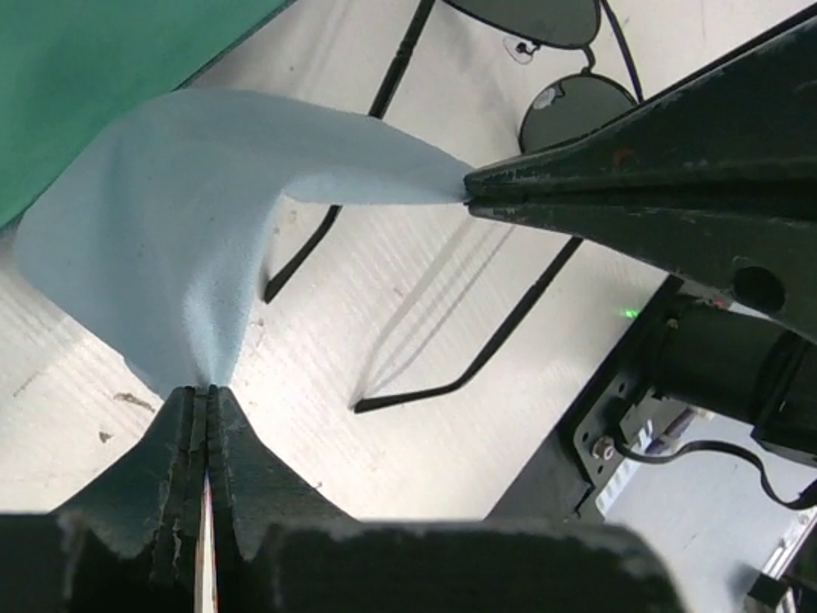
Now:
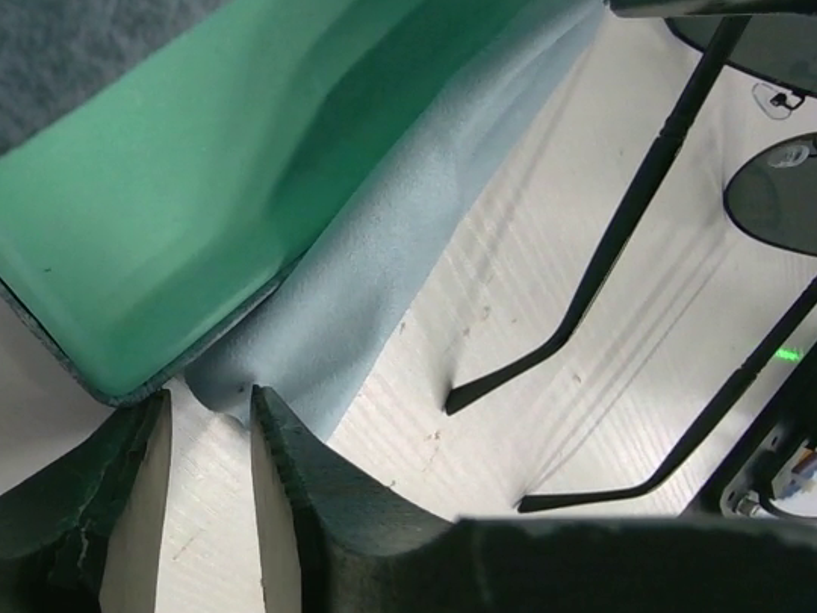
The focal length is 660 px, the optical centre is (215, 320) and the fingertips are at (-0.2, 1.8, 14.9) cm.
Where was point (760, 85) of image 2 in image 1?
[507, 38]
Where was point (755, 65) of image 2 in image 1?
[499, 20]
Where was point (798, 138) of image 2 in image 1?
[547, 83]
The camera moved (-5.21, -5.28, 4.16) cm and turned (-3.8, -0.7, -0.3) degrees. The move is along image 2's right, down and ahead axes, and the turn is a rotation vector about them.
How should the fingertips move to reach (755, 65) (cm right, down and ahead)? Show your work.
Same point in image 1: (499, 20)
Lens distortion: small
Corrected for the turn = (499, 20) rotated by (3.8, 0.7, 0.3) degrees = (520, -35)
Disparity in x = 520 − 755 = -235 px
Pixels from centre = 520 − 215 = 305 px
Depth = (focal length × move right − pixels from centre × move ahead) / disparity = (660 × (-5.21) − 305 × 4.16) / (-235) = (-3438.6 − 1268.8) / (-235) = -4707.4 / (-235) = 20.0 cm
Right of the camera ≈ 16.7 cm
Down from the camera ≈ -7.9 cm
From the fingertips = (right, down, depth) − fingertips = (16.7, -7.9, 20.0) − (-0.2, 1.8, 14.9) = (16.9, -9.7, 5.1) cm
Would closing now pinch that exact spot? no
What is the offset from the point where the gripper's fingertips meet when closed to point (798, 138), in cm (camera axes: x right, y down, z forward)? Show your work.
Same point in image 1: (547, 83)
Lens distortion: small
Corrected for the turn = (547, 83) rotated by (3.8, 0.7, 0.3) degrees = (568, 32)
Disparity in x = 568 − 798 = -230 px
Pixels from centre = 568 − 215 = 353 px
Depth = (focal length × move right − pixels from centre × move ahead) / disparity = (660 × (-5.21) − 353 × 4.16) / (-230) = (-3438.6 − 1468.48) / (-230) = -4907.08 / (-230) = 21.3 cm
Right of the camera ≈ 19.2 cm
Down from the camera ≈ -6.0 cm
From the fingertips = (right, down, depth) − fingertips = (19.2, -6.0, 21.3) − (-0.2, 1.8, 14.9) = (19.4, -7.8, 6.4) cm
Would closing now pinch that exact spot? no
